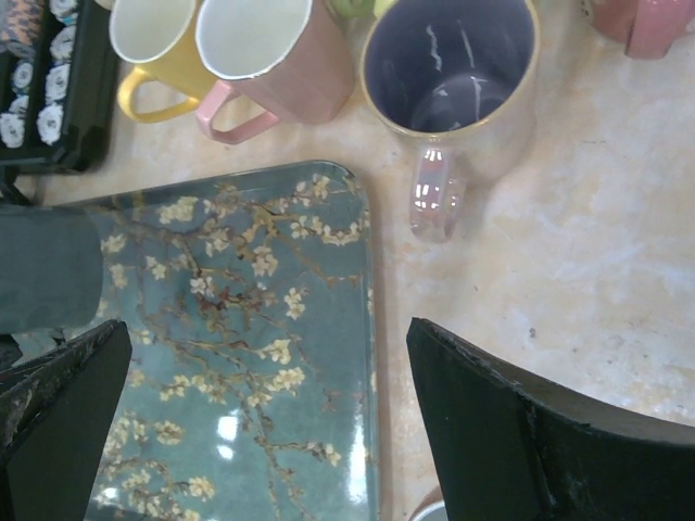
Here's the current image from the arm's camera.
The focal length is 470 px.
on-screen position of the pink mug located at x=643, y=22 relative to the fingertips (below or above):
Above.
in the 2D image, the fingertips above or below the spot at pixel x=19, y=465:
Above.
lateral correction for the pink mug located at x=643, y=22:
Right: 168 millimeters.
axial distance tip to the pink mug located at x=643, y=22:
138 millimeters.
